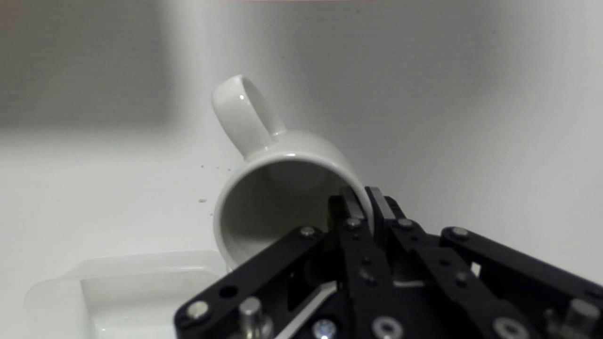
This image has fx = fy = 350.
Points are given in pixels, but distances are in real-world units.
Please estimate how far the point at column 491, row 180 lies from the point at column 58, row 136.
Answer: 40.6 centimetres.
Please estimate how far the point at column 210, row 107 lies from the point at column 522, row 227.
Answer: 34.1 centimetres.
Please estimate how far the point at column 229, row 320 lies from the point at column 105, row 200.
Answer: 28.3 centimetres.
Who's farther from the camera here, the point at column 58, row 136 or the point at column 522, row 227?
Answer: The point at column 522, row 227.
